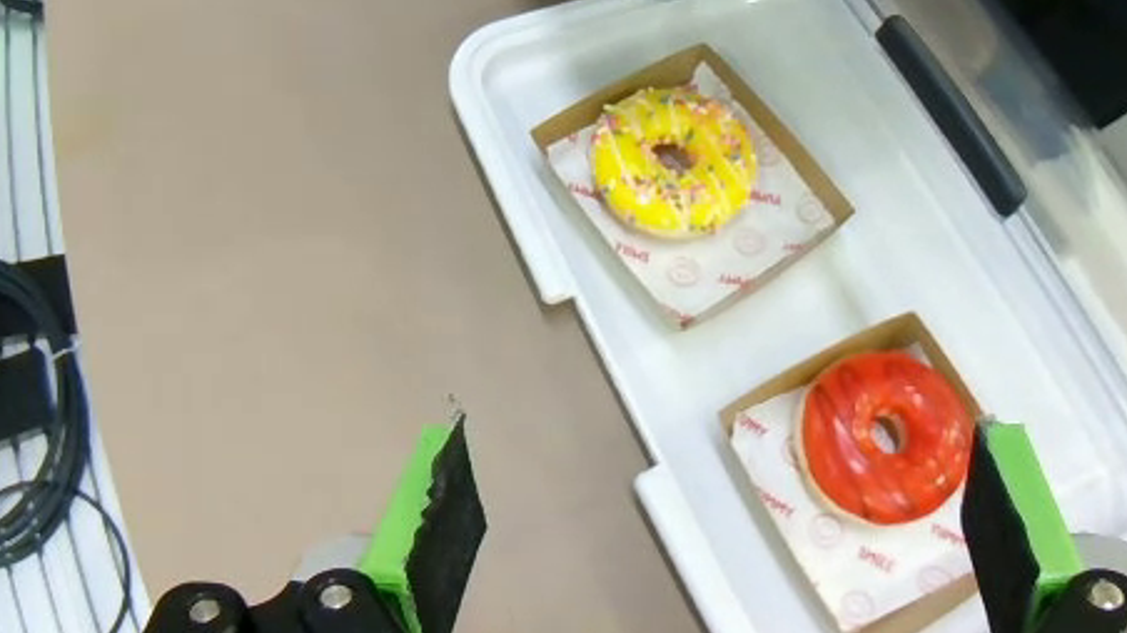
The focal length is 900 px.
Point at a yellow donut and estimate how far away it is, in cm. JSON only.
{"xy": [669, 150], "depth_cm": 50.8}
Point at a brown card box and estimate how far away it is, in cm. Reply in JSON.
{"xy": [896, 335], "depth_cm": 48.1}
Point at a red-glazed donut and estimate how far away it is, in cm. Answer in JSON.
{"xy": [868, 399], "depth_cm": 45.1}
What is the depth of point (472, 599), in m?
0.399
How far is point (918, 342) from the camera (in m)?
0.481
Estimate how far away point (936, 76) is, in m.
0.344
